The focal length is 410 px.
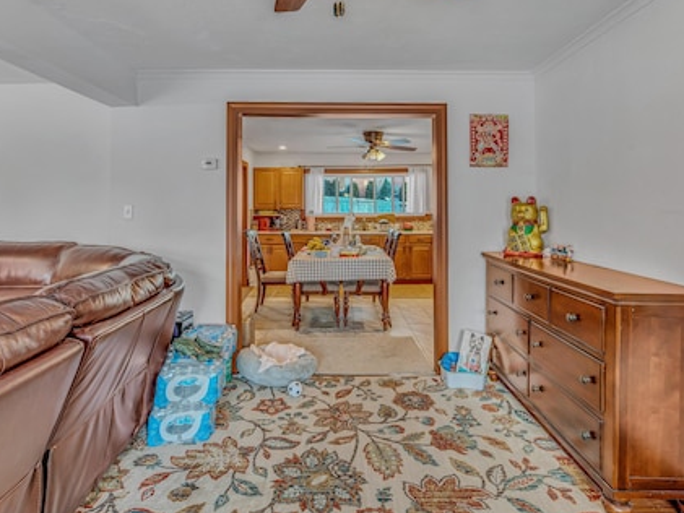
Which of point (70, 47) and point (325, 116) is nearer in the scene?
point (70, 47)

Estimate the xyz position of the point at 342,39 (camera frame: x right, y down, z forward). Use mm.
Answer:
(5, -1362, 2487)

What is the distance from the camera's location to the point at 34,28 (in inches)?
83.7

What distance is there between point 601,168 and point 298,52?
2038mm

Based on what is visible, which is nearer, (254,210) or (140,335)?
(140,335)

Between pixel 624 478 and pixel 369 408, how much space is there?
1.37 m

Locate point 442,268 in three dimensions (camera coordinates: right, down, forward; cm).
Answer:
(78, 8, 318)

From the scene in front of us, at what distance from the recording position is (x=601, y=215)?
237cm

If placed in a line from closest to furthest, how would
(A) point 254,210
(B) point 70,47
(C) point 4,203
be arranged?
(B) point 70,47 < (C) point 4,203 < (A) point 254,210

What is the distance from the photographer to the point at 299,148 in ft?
23.4

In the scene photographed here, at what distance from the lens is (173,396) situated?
2340mm

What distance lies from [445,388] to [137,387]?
1.94 metres

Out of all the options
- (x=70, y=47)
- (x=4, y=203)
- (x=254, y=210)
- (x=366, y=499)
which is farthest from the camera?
(x=254, y=210)

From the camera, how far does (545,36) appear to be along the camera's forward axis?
242 cm

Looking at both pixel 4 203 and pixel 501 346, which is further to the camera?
pixel 4 203

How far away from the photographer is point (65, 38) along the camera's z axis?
2.36m

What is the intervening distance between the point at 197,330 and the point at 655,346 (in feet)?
8.57

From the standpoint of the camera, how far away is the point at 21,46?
6.87ft

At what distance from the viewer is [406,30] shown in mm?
2336

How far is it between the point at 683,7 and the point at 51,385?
283cm

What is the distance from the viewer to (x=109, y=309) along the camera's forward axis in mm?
1644

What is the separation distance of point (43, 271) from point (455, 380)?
9.24 ft

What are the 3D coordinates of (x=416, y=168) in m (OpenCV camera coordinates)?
(1.41, -1.68, 7.59)
